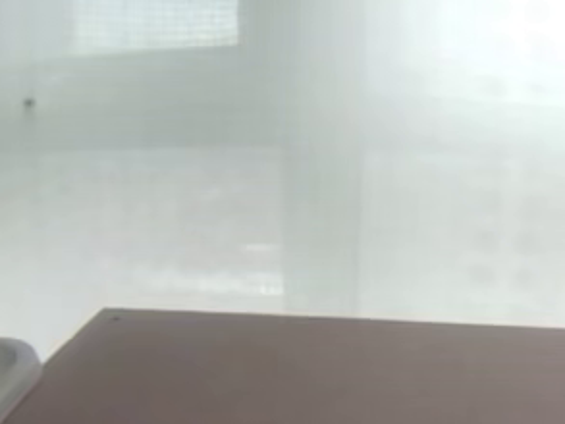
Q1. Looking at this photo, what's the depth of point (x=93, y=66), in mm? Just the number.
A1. 680

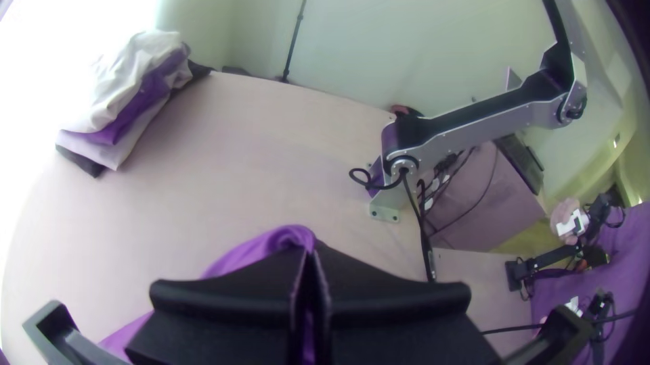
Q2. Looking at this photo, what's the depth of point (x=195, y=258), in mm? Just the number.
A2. 256

